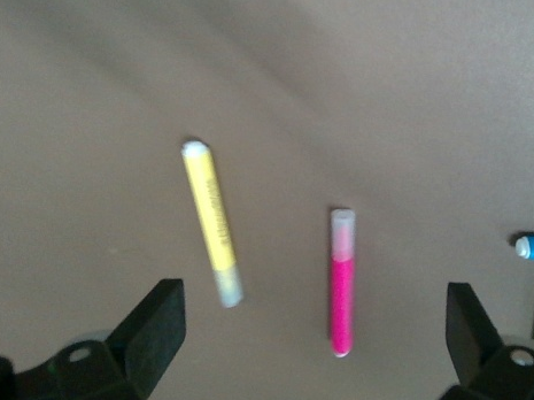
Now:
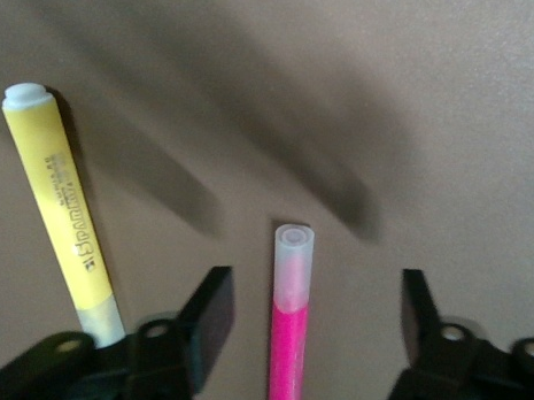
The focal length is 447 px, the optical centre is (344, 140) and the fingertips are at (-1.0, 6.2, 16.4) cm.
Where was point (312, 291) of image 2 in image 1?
[355, 248]
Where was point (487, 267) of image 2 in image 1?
[458, 225]
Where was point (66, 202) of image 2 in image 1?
[214, 206]
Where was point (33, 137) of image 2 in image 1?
[199, 171]
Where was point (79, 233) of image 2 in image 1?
[220, 224]
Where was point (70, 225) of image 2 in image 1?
[215, 219]
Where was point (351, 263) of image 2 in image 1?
[378, 230]
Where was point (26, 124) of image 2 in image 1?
[196, 165]
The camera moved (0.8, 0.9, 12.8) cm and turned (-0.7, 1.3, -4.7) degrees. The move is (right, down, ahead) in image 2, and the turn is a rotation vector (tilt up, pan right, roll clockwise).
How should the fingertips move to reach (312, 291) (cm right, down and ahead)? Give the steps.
Same point in image 1: (355, 248)
Lens distortion: small
Without the rotation = (355, 248) rotated by (0.7, -1.3, 4.7) degrees = (336, 242)
Parallax in y = 242 - 291 = -49 px
Pixels from centre = 242 - 140 = 102 px
Depth = (focal length · move down - pixels from centre · move ahead) / parallax = (447 · 0.9 - 102 · 12.8) / (-49) = (402.3 - 1305.6) / (-49) = -903.3 / (-49) = 18.4 cm
Right of the camera = (x - centre x) · depth / focal length = (312 - 344) · 18.4 / 447 = -1.3 cm
Down from the camera = (y - centre y) · depth / focal length = (291 - 140) · 18.4 / 447 = 6.2 cm
From the fingertips = (right, down, depth) - fingertips = (-1.3, 6.2, 18.4) - (-1.0, 6.2, 16.4) = (-0.3, 0.0, 2.0) cm
Would closing now pinch that exact spot? no
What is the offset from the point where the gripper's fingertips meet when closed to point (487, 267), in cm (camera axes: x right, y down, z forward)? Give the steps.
Same point in image 1: (458, 225)
Lens distortion: small
Without the rotation = (458, 225) rotated by (0.7, -1.3, 4.7) degrees = (440, 227)
Parallax in x = 440 - 487 = -47 px
Pixels from centre = 440 - 344 = 96 px
Depth = (focal length · move right - pixels from centre · move ahead) / parallax = (447 · 0.8 - 96 · 12.8) / (-47) = (357.6 - 1228.8) / (-47) = -871.2 / (-47) = 18.5 cm
Right of the camera = (x - centre x) · depth / focal length = (487 - 344) · 18.5 / 447 = 5.9 cm
Down from the camera = (y - centre y) · depth / focal length = (267 - 140) · 18.5 / 447 = 5.3 cm
From the fingertips = (right, down, depth) - fingertips = (5.9, 5.3, 18.5) - (-1.0, 6.2, 16.4) = (6.9, -0.9, 2.1) cm
Would closing now pinch that exact spot? no
